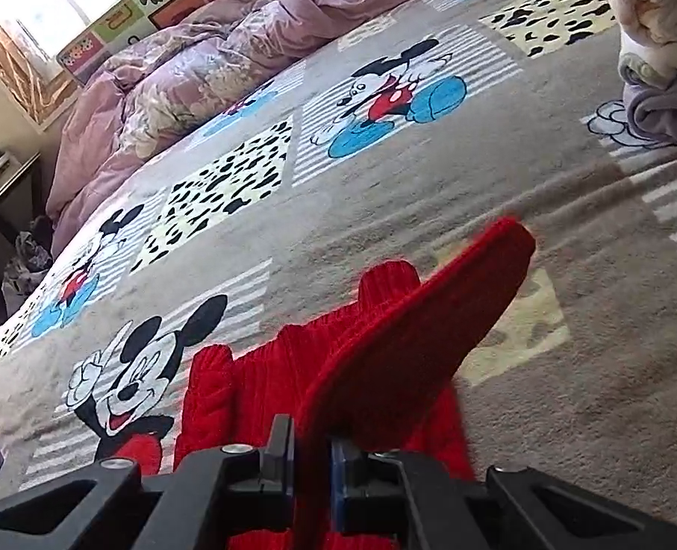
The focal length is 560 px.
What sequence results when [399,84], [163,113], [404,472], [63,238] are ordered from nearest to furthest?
[404,472] → [399,84] → [163,113] → [63,238]

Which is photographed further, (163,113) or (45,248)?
(45,248)

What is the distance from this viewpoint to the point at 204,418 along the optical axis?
367 millimetres

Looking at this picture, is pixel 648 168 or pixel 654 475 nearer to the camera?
pixel 654 475

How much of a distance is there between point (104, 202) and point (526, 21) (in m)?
1.05

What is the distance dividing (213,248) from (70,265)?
0.56 metres

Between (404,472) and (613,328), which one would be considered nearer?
(404,472)

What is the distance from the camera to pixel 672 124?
13.45 inches

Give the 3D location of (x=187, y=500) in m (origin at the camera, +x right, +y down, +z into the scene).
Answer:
(-0.022, 0.033, 0.075)

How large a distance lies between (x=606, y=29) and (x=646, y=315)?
43.5 centimetres

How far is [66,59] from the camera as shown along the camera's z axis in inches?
63.10

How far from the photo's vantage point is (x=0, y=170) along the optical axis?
5.666 ft

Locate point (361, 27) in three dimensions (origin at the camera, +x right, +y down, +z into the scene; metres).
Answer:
(0.058, -0.577, 1.206)

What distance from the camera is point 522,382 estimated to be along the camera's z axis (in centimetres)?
28.3

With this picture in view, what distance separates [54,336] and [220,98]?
30.79 inches

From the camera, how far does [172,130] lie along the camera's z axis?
1.36 m

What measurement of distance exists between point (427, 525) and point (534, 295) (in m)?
0.28

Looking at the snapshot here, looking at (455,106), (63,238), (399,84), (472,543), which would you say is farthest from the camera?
(63,238)

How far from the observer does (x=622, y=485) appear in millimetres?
208

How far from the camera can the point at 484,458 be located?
0.26 meters

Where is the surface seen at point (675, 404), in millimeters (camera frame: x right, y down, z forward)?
(158, 58, 220)

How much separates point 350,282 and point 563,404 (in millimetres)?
218

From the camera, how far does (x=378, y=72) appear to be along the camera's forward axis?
850 mm
